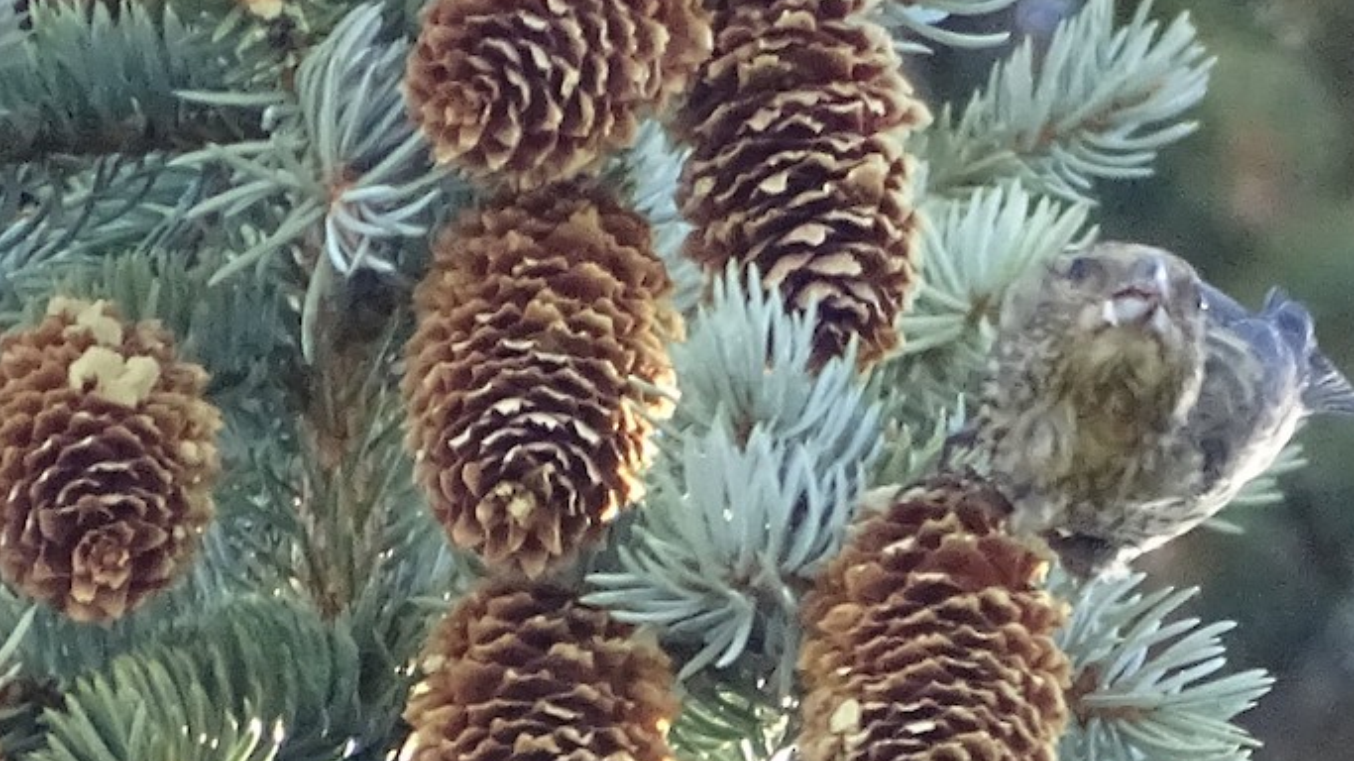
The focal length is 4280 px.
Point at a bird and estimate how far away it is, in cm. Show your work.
Position in the image: (1138, 399)
Edges: (966, 456), (1313, 343)
Size in pixels = √((1313 - 966)² + (456 - 343)²) = 365 px
Actual size ≈ 7.0 cm
Distance from the camera = focal length × actual size / size in pixels = 4280 × 7.0 / 365 = 82.1 cm
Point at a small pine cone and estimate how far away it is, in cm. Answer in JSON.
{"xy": [932, 706], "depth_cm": 74.0}
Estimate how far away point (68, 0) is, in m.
0.800
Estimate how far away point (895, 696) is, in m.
0.742
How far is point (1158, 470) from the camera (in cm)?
81.2
